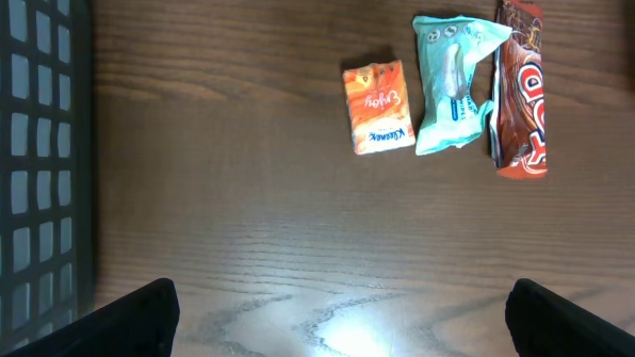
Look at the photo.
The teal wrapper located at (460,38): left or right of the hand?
Right

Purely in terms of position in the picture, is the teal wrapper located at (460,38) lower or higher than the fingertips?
Higher

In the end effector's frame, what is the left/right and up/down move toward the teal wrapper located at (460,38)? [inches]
Right: 3.9 in, then up: 1.9 in

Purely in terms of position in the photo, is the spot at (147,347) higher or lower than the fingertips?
Lower

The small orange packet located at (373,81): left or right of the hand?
Right

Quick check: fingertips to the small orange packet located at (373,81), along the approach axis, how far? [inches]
About 9.0 in

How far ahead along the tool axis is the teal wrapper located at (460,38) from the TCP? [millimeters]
About 235 mm

